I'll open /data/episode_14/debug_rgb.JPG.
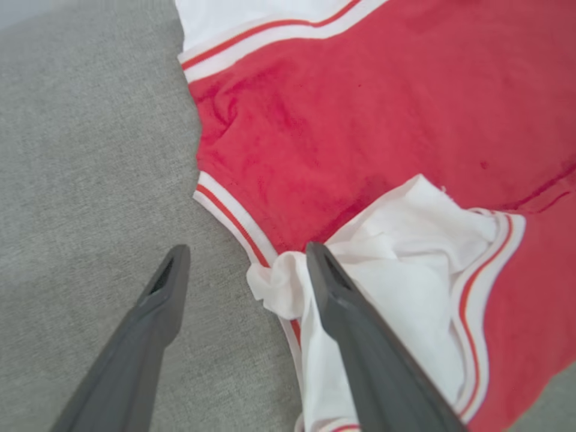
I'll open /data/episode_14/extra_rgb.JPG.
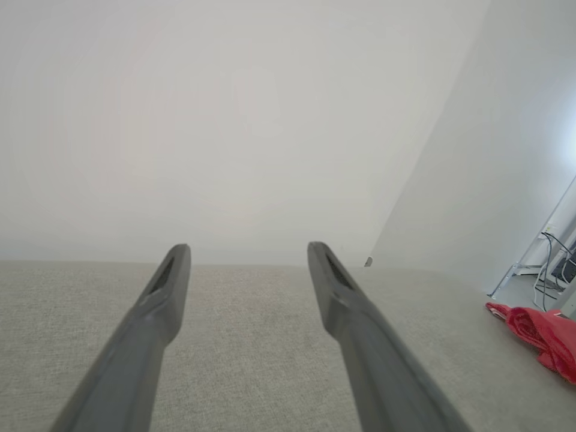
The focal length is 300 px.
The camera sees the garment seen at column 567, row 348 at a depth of 0.404 m.
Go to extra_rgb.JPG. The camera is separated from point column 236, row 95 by 0.446 m.
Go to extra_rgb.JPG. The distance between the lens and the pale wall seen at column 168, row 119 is 0.414 m.
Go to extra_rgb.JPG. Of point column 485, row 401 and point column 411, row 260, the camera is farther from point column 411, row 260.
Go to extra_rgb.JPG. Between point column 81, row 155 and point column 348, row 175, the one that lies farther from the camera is point column 348, row 175.
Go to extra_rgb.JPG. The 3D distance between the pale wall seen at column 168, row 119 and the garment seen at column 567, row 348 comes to 0.617 m.
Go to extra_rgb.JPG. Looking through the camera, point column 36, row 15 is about 0.288 m away.
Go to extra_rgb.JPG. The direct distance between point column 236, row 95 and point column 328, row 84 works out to 0.166 m.
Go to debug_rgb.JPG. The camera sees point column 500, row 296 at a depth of 0.176 m.
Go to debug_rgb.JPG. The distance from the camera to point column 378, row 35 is 0.203 m.
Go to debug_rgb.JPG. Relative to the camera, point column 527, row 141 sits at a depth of 0.210 m.
